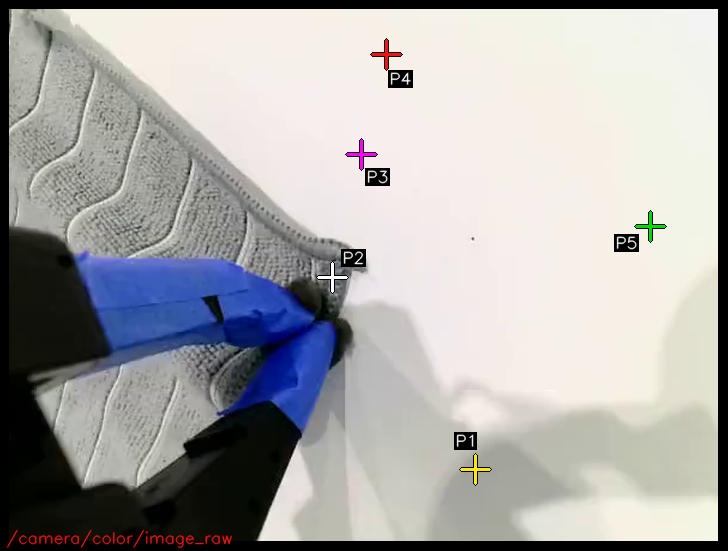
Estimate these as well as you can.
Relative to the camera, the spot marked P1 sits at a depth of 130mm.
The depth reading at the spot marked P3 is 133mm.
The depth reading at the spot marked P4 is 127mm.
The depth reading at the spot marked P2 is 141mm.
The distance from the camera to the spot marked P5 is 104mm.
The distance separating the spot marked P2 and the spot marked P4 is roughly 56mm.
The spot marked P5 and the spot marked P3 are 66mm apart.
